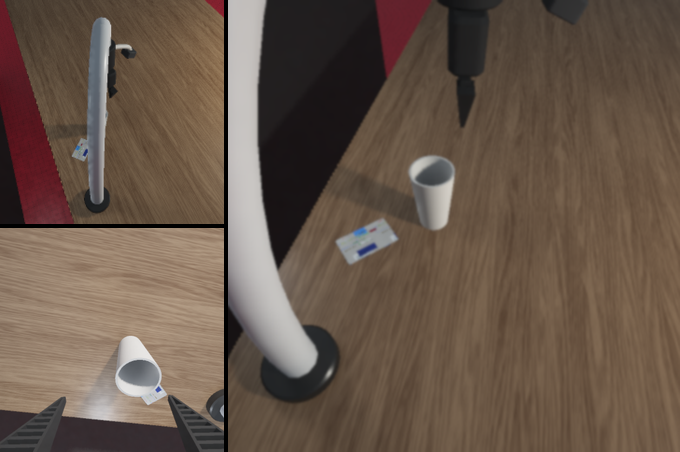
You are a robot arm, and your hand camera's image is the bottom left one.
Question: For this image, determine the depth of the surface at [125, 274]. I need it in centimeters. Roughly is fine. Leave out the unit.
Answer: 28

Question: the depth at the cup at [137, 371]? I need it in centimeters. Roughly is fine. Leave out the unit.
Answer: 29

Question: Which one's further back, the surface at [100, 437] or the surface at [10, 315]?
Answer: surface at [100, 437]

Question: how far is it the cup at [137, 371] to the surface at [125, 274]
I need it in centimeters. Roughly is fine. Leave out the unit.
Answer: 17

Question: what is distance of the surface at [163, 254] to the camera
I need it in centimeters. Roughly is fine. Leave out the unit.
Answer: 27

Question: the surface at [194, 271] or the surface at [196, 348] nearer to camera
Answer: surface at [194, 271]

